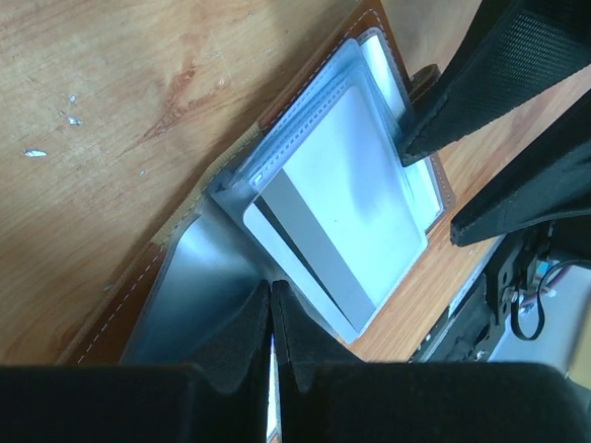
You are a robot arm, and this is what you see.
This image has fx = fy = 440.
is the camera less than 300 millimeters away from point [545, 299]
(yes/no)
No.
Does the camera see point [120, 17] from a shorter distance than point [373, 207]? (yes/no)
Yes.
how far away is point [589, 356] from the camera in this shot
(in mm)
714
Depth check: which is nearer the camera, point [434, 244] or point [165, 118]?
point [165, 118]
